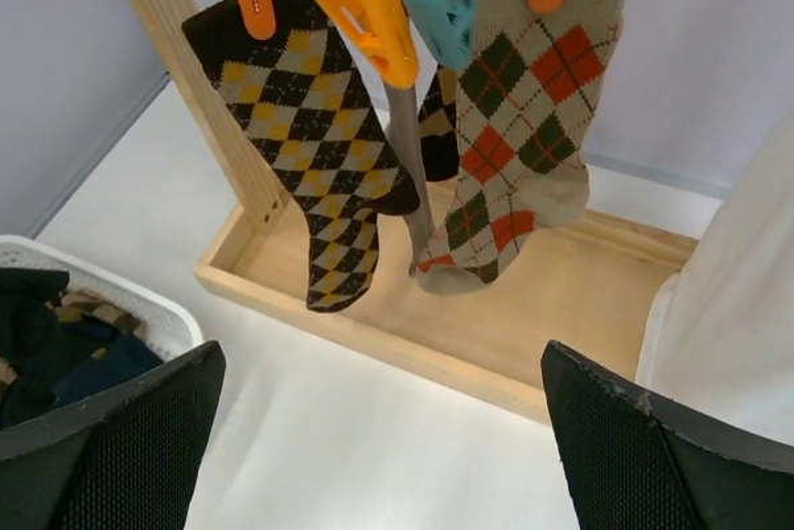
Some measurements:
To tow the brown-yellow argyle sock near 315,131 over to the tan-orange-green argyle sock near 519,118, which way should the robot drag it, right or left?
right

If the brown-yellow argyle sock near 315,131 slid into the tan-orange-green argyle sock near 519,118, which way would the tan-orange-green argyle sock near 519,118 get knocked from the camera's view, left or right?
right

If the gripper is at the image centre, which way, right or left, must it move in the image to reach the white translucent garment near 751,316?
right

